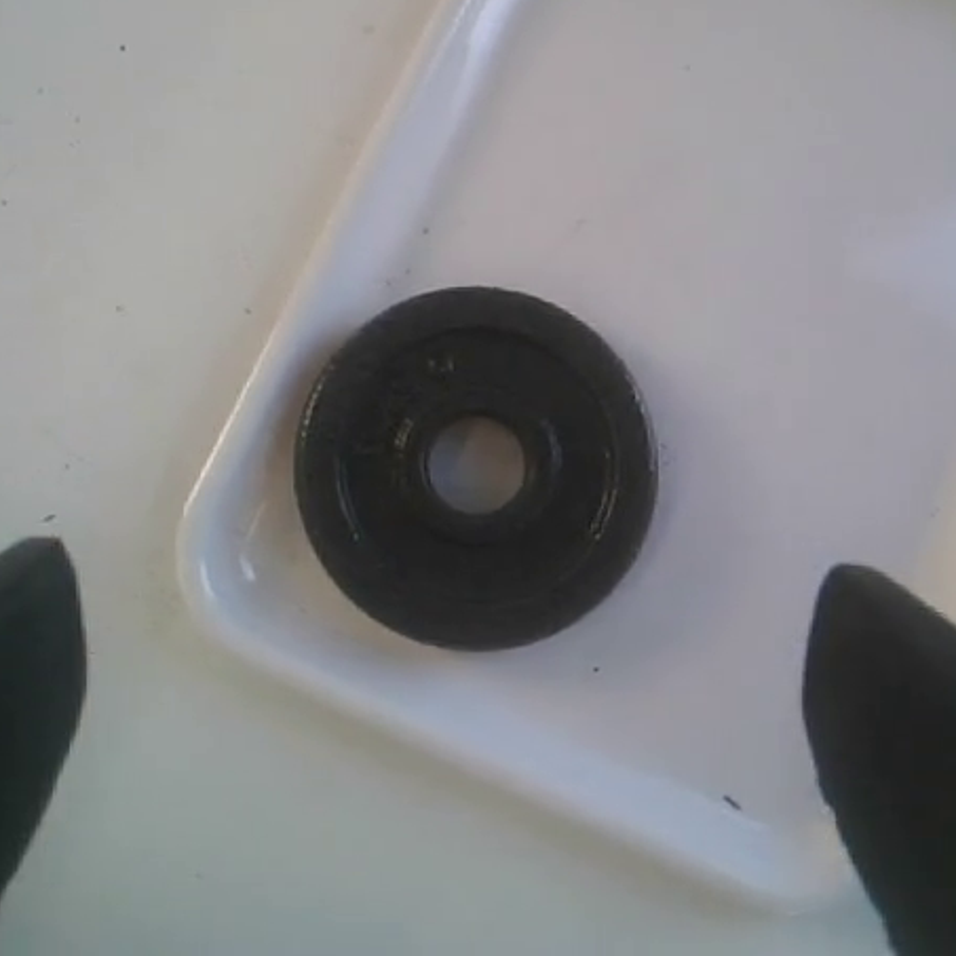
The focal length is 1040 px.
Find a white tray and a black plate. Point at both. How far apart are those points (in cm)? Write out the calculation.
White tray: at (809, 302), depth ≈ 28.5 cm
Black plate: at (475, 469), depth ≈ 27.0 cm
Offset across the image ≈ 10.2 cm
Depth offset = 28.5 - 27.0 = 1.5 cm
Distance = sqrt(offset across the image^2 + depth offset^2) = sqrt(10.2^2 + 1.5^2) = 10.3 cm
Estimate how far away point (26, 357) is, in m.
0.27
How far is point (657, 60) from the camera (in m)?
0.30
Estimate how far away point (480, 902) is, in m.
0.25
